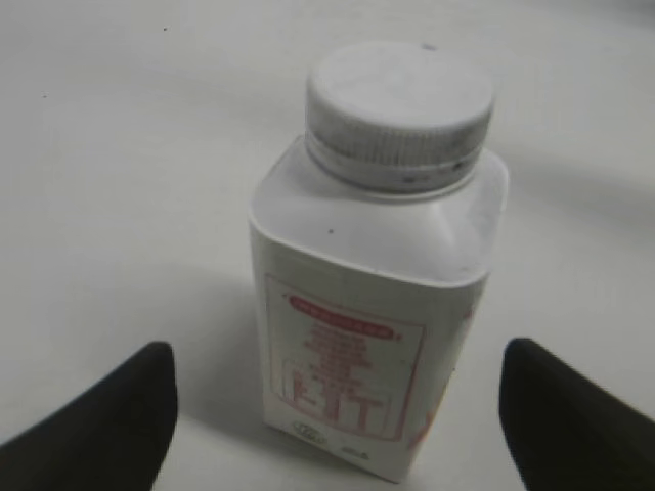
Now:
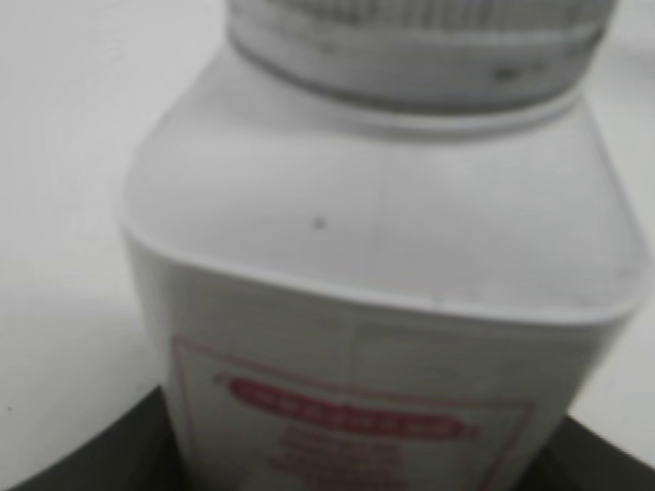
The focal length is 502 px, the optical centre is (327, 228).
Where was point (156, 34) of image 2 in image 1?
out of view
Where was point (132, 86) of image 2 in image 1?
out of view
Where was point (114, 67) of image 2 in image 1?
out of view
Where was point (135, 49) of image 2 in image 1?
out of view
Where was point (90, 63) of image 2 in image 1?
out of view
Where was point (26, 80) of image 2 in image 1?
out of view
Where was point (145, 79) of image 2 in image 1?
out of view
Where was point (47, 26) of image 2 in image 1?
out of view
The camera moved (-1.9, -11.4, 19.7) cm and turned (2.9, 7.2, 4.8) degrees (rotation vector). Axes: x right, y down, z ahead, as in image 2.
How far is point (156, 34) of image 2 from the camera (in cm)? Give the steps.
In image 1: out of view, so can't triangulate
Estimated depth ≈ 31.6 cm
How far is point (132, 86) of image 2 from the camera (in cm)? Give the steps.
In image 1: out of view, so can't triangulate
Estimated depth ≈ 26.3 cm
